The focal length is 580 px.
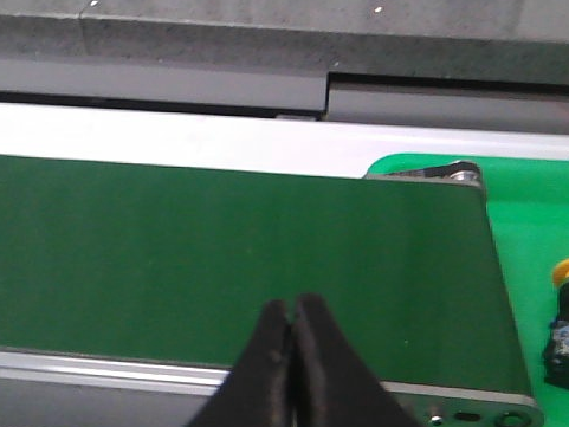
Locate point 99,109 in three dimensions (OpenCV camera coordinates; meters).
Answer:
(-0.182, -0.103, 0.574)

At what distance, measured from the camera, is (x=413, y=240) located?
1.114 ft

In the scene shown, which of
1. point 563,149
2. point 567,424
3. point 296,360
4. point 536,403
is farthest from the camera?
point 563,149

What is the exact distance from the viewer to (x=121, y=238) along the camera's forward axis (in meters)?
0.339

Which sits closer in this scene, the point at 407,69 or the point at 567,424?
the point at 567,424

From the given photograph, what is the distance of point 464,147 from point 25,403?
1.331ft

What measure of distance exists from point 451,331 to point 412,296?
0.027 m

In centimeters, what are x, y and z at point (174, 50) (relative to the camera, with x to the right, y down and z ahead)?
(-9.9, -14.7, 52.0)

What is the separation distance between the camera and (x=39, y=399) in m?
0.306

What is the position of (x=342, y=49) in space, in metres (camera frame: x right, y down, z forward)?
(0.051, -0.144, 0.503)

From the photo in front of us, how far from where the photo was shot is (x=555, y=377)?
13.56 inches

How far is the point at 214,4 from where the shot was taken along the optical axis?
531mm

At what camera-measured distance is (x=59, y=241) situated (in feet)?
1.106

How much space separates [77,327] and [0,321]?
0.039 metres

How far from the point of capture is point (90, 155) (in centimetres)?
51.9

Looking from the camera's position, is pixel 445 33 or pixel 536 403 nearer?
pixel 536 403

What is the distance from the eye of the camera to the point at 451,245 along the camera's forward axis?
0.337 metres

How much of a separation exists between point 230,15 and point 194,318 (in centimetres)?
31.3

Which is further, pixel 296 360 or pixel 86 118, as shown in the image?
pixel 86 118

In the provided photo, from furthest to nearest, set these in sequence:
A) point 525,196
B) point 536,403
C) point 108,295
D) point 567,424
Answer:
point 525,196 > point 567,424 > point 108,295 > point 536,403

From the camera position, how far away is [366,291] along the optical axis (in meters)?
0.311

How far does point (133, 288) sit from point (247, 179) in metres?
0.108

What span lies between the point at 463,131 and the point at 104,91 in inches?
13.79
